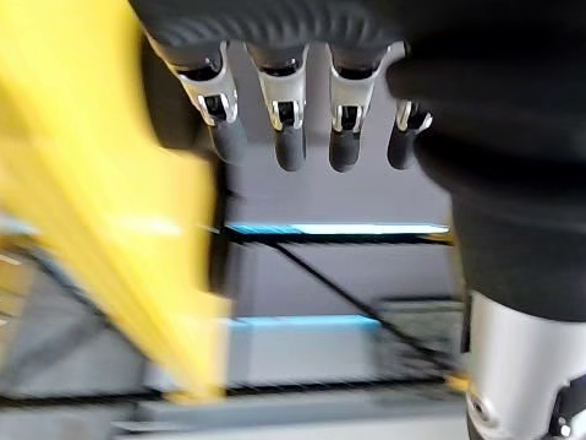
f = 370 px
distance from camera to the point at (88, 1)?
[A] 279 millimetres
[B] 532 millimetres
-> A
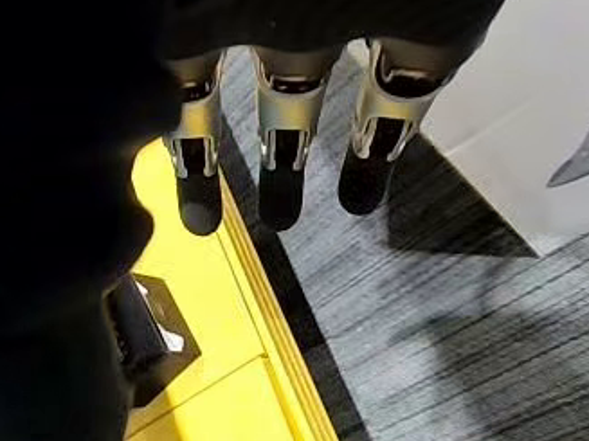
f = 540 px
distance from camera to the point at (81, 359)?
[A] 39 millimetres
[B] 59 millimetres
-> B
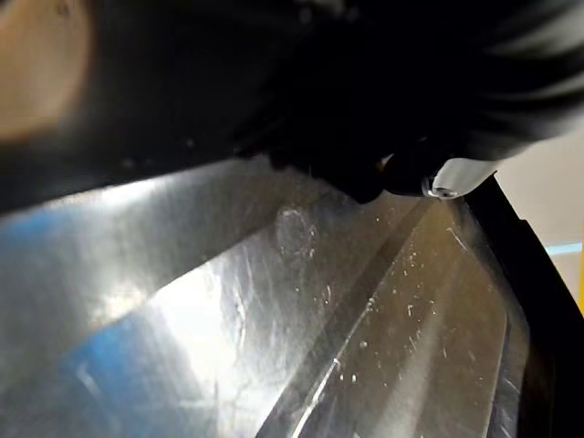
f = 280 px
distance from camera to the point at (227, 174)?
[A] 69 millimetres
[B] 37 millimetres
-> A
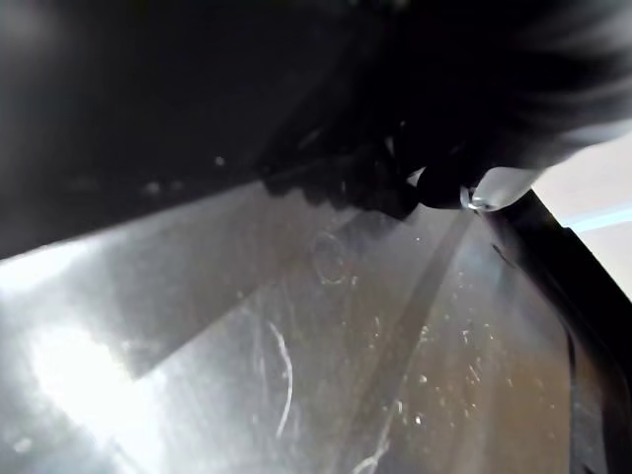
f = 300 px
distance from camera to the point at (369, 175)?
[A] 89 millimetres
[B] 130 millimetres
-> A
